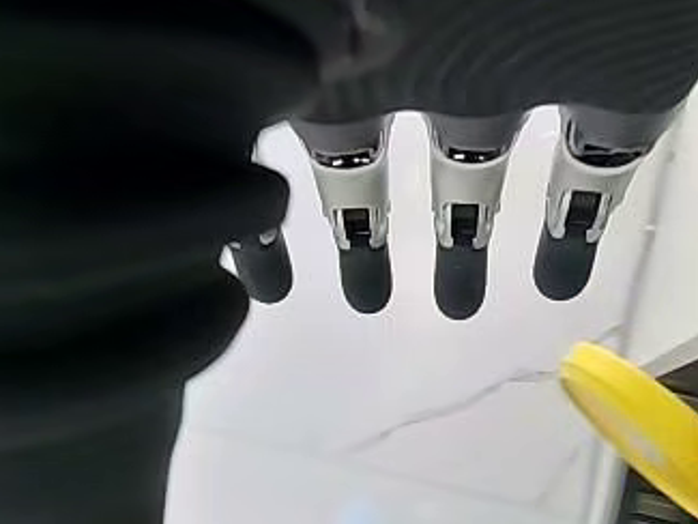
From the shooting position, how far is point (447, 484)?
30.42 inches

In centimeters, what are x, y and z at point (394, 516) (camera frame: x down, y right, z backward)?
(30.8, 5.3, -77.4)

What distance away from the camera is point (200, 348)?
0.211 feet

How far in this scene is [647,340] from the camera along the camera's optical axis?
0.676m

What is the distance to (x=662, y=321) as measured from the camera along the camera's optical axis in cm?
64.7

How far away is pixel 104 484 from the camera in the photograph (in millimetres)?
59

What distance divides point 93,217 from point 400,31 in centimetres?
3.6

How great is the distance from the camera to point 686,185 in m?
0.701

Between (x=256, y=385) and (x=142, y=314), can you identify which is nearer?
(x=142, y=314)

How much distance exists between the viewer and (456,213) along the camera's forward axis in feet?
0.535

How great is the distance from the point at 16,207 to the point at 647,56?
68 millimetres

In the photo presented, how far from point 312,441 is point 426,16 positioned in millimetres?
782

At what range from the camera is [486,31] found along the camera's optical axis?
0.239 feet

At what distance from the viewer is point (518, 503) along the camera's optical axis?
75.3 cm

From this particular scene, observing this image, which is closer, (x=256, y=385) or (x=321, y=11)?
(x=321, y=11)

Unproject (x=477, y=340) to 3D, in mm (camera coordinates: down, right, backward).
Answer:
(96, 157, -808)

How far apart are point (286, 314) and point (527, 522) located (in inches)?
15.41

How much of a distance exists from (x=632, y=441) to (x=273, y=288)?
0.363 meters

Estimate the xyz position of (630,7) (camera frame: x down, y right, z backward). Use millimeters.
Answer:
(-25, 29, -72)

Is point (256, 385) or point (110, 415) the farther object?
point (256, 385)

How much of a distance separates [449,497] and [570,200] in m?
0.691
